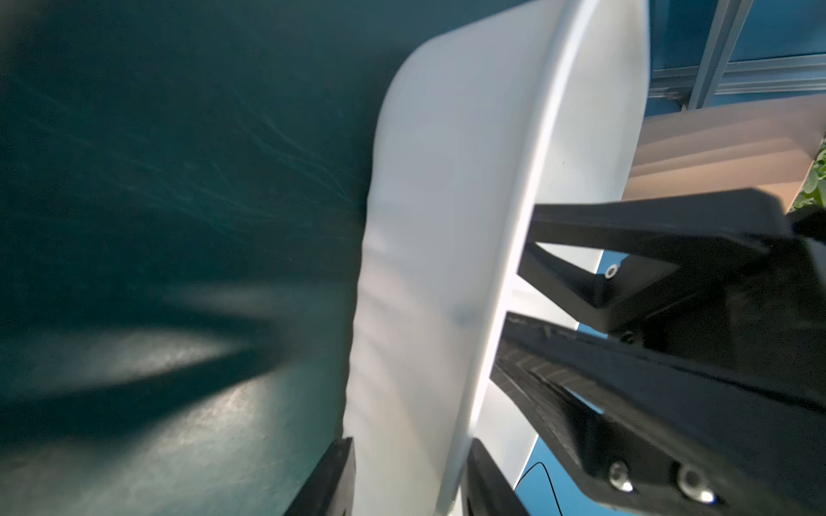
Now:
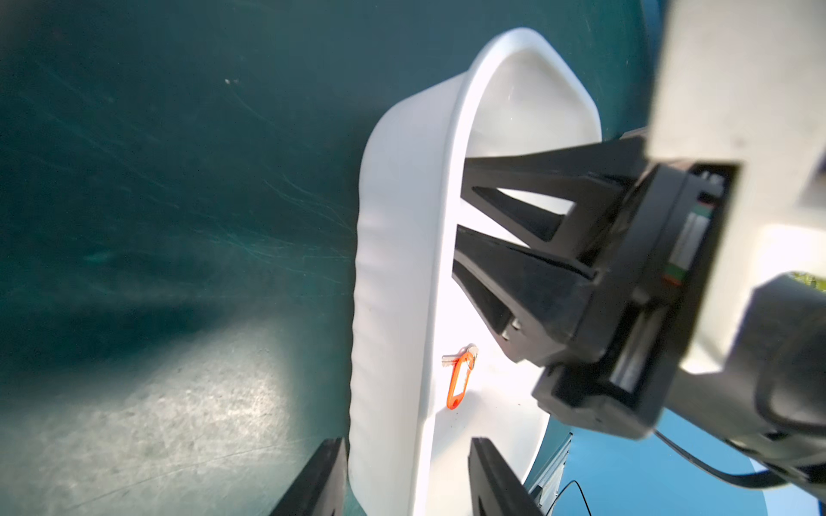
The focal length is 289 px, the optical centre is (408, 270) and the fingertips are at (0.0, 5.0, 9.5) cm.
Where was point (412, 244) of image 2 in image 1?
[456, 233]
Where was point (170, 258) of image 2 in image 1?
[79, 229]
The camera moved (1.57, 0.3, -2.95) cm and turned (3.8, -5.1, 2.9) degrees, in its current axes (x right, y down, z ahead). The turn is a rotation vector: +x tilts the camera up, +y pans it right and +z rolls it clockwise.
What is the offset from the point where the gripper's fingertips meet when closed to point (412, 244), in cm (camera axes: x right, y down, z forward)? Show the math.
Same point in image 1: (456, 233)
Lens distortion: small
Corrected for the turn = (456, 233) rotated by (-3.8, 5.1, -2.9) degrees = (481, 249)
Disparity in x = 481 − 412 = 69 px
Pixels from centre = 481 − 408 = 73 px
Depth = (focal length × move right − pixels from centre × move ahead) / disparity = (289 × 1.57 − 73 × (-2.95)) / 69 = (453.73 − (-215.35)) / 69 = 669.08 / 69 = 9.7 cm
Right of the camera = (x − centre x) × depth / focal length = (412 − 408) × 9.7 / 289 = 0.1 cm
Down from the camera = (y − centre y) × depth / focal length = (244 − 270) × 9.7 / 289 = -0.9 cm
From the fingertips = (right, down, depth) − fingertips = (0.1, -0.9, 9.7) − (0.0, 5.0, 9.5) = (0.1, -5.9, 0.2) cm
Between the fingers? no
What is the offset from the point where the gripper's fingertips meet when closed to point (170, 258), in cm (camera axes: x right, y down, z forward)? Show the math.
Same point in image 1: (79, 229)
Lens distortion: small
Corrected for the turn = (79, 229) rotated by (-3.8, 5.1, -2.9) degrees = (133, 266)
Disparity in x = 133 − 170 = -37 px
Pixels from centre = 133 − 408 = -275 px
Depth = (focal length × move right − pixels from centre × move ahead) / disparity = (289 × 1.57 − (-275) × (-2.95)) / (-37) = (453.73 − 811.25) / (-37) = -357.52 / (-37) = 9.7 cm
Right of the camera = (x − centre x) × depth / focal length = (170 − 408) × 9.7 / 289 = -8.0 cm
Down from the camera = (y − centre y) × depth / focal length = (258 − 270) × 9.7 / 289 = -0.4 cm
From the fingertips = (right, down, depth) − fingertips = (-8.0, -0.4, 9.7) − (0.0, 5.0, 9.5) = (-8.0, -5.4, 0.2) cm
Between the fingers? no
